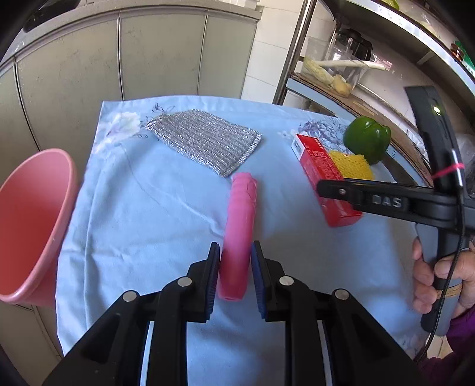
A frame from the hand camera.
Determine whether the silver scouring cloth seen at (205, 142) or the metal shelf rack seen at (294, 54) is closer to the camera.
silver scouring cloth
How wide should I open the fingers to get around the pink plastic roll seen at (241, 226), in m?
0.021
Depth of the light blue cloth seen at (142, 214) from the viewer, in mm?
149
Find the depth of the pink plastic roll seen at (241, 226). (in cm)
13.5
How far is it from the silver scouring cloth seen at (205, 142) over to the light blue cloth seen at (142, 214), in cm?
11.0
